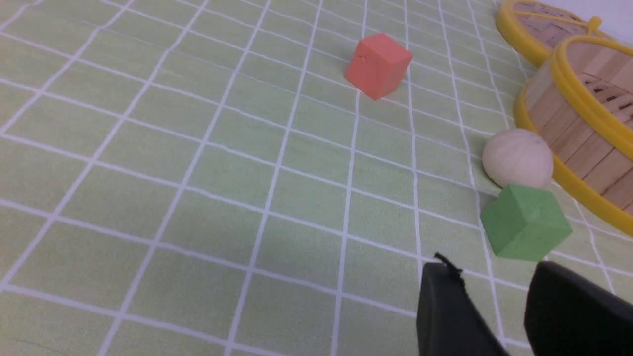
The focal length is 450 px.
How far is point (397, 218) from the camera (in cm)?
28.4
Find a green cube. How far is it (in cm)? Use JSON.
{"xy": [524, 220], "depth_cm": 26.9}
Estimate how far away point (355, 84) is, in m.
0.371
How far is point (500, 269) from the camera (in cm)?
28.2
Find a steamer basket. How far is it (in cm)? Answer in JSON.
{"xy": [574, 100], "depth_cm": 35.3}
